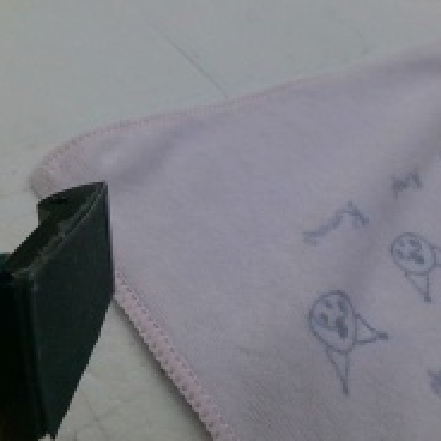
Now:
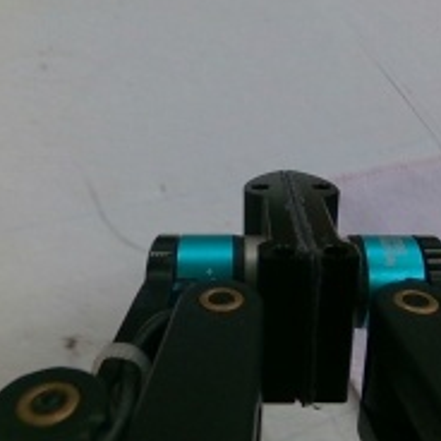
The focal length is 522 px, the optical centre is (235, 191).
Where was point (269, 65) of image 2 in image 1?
[57, 46]
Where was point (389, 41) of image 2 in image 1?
[176, 21]
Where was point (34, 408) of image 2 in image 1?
on the gripper
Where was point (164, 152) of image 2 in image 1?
out of view
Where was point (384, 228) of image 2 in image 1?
[167, 162]
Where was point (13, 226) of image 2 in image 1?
out of view
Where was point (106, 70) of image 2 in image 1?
out of view
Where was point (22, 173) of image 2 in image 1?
out of view
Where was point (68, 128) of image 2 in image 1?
out of view
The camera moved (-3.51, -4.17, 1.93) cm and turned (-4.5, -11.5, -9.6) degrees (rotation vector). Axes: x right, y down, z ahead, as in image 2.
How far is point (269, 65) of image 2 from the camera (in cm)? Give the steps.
Same point in image 1: (57, 46)
Lens distortion: small
With the camera's turn undone = (57, 46) rotated by (4.5, 11.5, 9.6) degrees = (193, -11)
Parallax in x = 193 - 269 = -76 px
Pixels from centre = 193 - 235 = -42 px
Depth = (focal length · move right - pixels from centre · move ahead) / parallax = (522 · (-3.51) - (-42) · 1.93) / (-76) = (-1832.22 - (-81.06)) / (-76) = -1751.16 / (-76) = 23.0 cm
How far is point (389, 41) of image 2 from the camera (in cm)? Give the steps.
Same point in image 1: (176, 21)
Lens distortion: small
With the camera's turn undone = (176, 21) rotated by (4.5, 11.5, 9.6) degrees = (314, -25)
Parallax in x = 314 - 389 = -75 px
Pixels from centre = 314 - 235 = 79 px
Depth = (focal length · move right - pixels from centre · move ahead) / parallax = (522 · (-3.51) - 79 · 1.93) / (-75) = (-1832.22 - 152.47) / (-75) = -1984.69 / (-75) = 26.5 cm
